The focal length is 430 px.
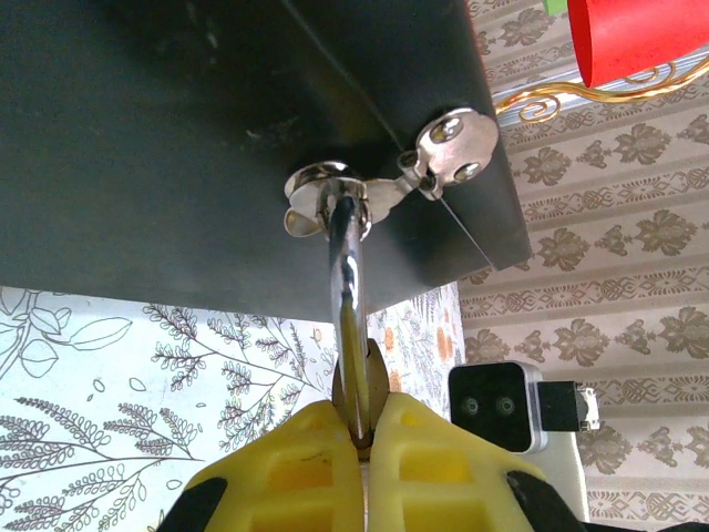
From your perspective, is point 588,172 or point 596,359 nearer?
point 596,359

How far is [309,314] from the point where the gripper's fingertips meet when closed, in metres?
0.081

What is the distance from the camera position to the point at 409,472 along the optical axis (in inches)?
2.81

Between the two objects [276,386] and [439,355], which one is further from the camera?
[439,355]

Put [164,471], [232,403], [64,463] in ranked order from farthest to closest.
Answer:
[232,403] > [164,471] > [64,463]

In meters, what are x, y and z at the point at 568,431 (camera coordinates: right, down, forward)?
(0.096, 0.075, 0.196)

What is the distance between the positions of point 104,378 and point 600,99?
39.1 centimetres

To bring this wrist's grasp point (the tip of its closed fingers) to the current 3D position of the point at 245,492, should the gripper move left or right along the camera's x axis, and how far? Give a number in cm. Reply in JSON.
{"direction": "left", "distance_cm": 1.8}

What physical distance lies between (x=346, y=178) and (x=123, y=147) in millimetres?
33

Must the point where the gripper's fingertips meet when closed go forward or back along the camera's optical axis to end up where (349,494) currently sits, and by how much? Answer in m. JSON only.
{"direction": "back", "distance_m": 0.035}

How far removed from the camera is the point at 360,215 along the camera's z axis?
2.80 inches

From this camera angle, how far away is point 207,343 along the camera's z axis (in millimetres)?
170

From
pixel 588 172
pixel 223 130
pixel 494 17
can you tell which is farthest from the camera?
pixel 588 172

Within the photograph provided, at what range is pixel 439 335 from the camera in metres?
0.507

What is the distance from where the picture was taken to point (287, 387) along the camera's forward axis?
214 mm

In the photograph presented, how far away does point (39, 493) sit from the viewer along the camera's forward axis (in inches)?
4.26

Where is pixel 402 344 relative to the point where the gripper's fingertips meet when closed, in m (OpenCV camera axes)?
(0.038, 0.034, 0.290)

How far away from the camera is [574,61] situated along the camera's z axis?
0.646m

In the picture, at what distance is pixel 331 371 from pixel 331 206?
19.9 centimetres

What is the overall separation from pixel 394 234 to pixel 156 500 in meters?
0.115

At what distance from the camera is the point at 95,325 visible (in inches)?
5.08

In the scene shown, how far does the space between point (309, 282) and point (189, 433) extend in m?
0.076

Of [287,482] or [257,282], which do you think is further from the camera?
[257,282]

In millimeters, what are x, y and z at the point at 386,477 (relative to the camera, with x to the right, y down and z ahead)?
(4, 31, 63)

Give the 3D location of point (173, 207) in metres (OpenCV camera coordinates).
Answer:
(-0.033, -0.010, 0.076)

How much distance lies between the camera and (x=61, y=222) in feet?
0.240

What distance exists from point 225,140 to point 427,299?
0.437 meters
